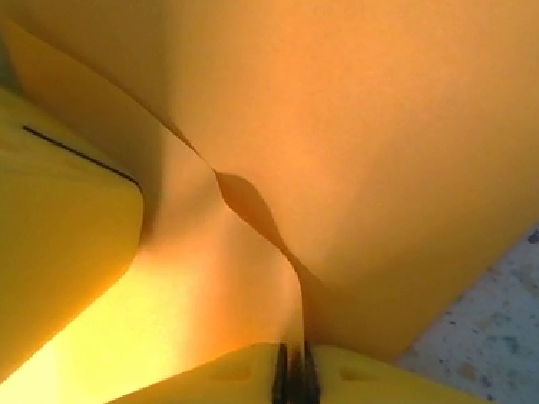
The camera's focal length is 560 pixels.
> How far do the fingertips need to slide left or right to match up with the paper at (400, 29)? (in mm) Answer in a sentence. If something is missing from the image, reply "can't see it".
Relative to the jaws, the side-to-side position of the paper at (400, 29) is 14 millimeters to the right.
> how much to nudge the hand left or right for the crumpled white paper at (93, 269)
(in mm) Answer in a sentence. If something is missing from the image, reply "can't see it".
can't see it
